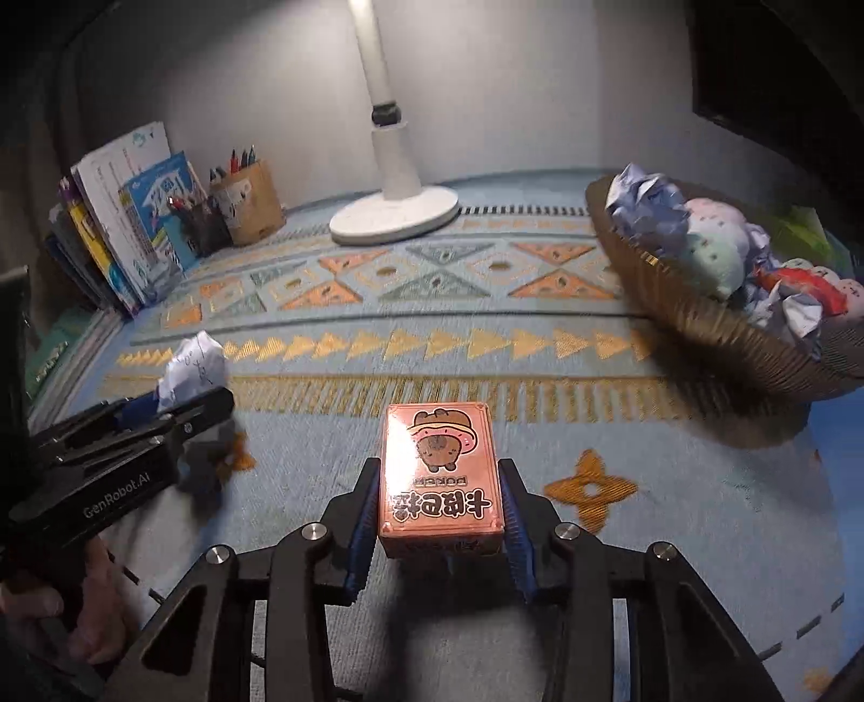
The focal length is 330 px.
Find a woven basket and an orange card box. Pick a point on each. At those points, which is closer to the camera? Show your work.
Woven basket: pixel (658, 281), depth ≈ 13.1 cm
Orange card box: pixel (439, 500), depth ≈ 10.2 cm
Depths: 10.2 < 13.1
Closer: orange card box
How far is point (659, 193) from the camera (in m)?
0.12
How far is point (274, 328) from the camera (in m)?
0.26
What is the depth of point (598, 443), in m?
0.15
